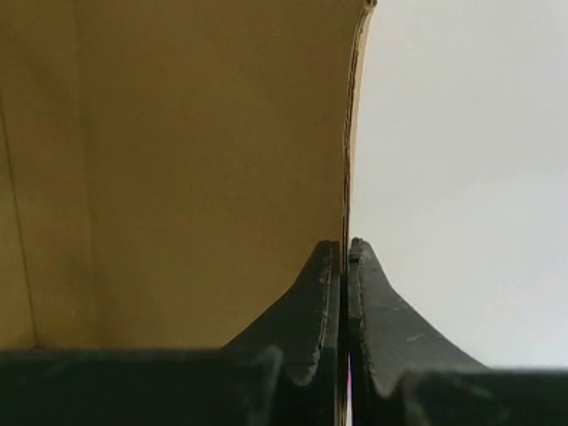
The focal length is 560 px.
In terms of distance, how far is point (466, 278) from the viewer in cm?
71.2

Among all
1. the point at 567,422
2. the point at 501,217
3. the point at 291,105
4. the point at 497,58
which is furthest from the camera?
the point at 501,217

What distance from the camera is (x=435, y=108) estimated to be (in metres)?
0.550

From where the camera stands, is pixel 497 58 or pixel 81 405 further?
pixel 497 58

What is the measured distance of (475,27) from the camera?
0.459 metres

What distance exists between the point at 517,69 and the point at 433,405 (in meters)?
0.493

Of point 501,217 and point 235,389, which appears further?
point 501,217

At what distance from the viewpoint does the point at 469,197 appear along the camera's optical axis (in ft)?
2.011

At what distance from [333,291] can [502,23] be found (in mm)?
413

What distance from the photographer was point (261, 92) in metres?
0.174

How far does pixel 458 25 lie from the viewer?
0.466 meters

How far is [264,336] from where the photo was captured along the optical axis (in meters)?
0.087

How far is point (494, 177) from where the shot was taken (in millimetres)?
573

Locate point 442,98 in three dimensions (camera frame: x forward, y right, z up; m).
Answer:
(0.536, 0.156, 0.113)

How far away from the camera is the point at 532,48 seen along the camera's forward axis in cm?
44.1

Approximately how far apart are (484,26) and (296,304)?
0.428 meters

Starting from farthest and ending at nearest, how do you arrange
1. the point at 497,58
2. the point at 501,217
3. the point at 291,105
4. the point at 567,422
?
the point at 501,217 > the point at 497,58 > the point at 291,105 > the point at 567,422

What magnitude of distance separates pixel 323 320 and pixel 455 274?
663 millimetres

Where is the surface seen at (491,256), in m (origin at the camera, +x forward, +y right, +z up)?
(0.667, 0.253, -0.053)

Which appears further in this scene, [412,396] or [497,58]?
[497,58]

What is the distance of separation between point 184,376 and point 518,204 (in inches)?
23.80

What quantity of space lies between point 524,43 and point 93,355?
1.582 ft

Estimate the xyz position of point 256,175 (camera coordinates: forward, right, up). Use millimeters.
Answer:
(188, -9, 13)
